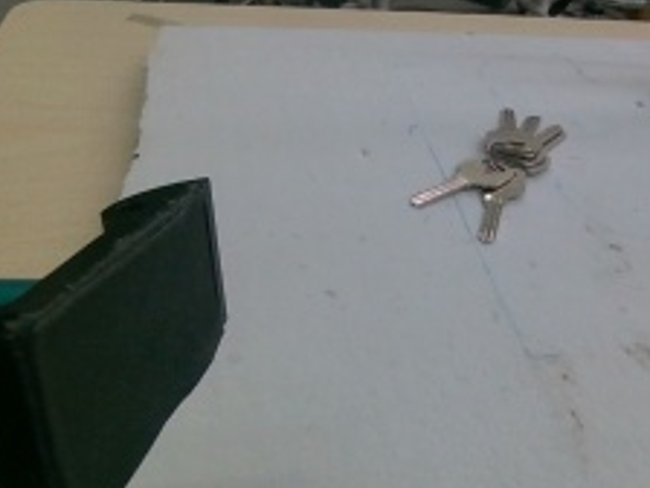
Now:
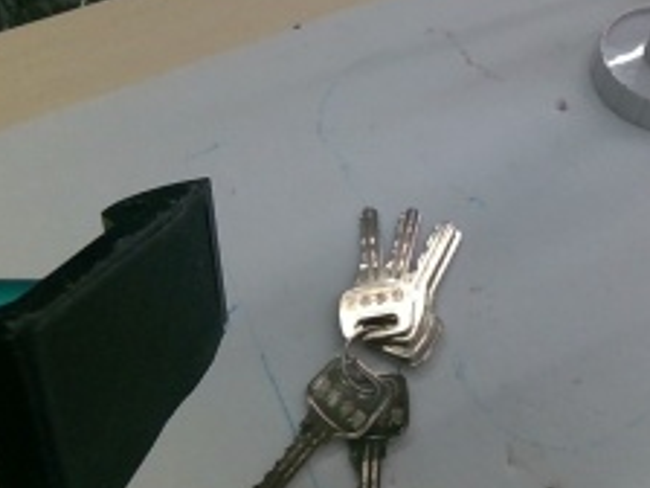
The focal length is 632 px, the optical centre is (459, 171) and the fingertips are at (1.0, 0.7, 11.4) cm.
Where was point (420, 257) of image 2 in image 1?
[540, 133]
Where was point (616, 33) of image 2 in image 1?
out of view
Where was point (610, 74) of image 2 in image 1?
out of view
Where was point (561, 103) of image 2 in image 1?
[639, 102]
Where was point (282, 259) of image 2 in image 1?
[449, 114]
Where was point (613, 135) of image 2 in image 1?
out of view
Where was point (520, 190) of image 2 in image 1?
[608, 127]
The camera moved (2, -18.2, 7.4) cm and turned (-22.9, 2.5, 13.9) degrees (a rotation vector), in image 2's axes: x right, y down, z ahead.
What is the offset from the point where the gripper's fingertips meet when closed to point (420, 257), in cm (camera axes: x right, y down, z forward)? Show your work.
Match in image 1: (540, 133)
Lens distortion: small
Corrected for the turn = (540, 133) rotated by (22.9, -2.5, -13.9) degrees = (474, -157)
Disparity in y = -157 - 257 = -414 px
Pixels from centre = -157 - 171 = -328 px
Depth = (focal length * move down - pixels from centre * move ahead) / disparity = (632 * (-18.2) - (-328) * 7.4) / (-414) = (-11502.4 - (-2427.2)) / (-414) = -9075.2 / (-414) = 21.9 cm
Right of the camera = (x - centre x) * depth / focal length = (420 - 459) * 21.9 / 632 = -1.4 cm
Down from the camera = (y - centre y) * depth / focal length = (257 - 171) * 21.9 / 632 = 3.0 cm
Offset = (right, down, depth) - fingertips = (-1.4, 3.0, 21.9) - (1.0, 0.7, 11.4) = (-2.4, 2.3, 10.5) cm
Is that point where the fingertips would close? no
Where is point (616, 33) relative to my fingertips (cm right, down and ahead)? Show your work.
Match in image 1: out of view, so can't triangulate
Estimated depth ≈ 26.8 cm
Right of the camera = (x - centre x) * depth / focal length = (616 - 459) * 26.8 / 632 = 6.7 cm
Down from the camera = (y - centre y) * depth / focal length = (33 - 171) * 26.8 / 632 = -5.9 cm
Offset = (right, down, depth) - fingertips = (6.7, -5.9, 26.8) - (1.0, 0.7, 11.4) = (5.7, -6.6, 15.4) cm
Is that point where the fingertips would close? no
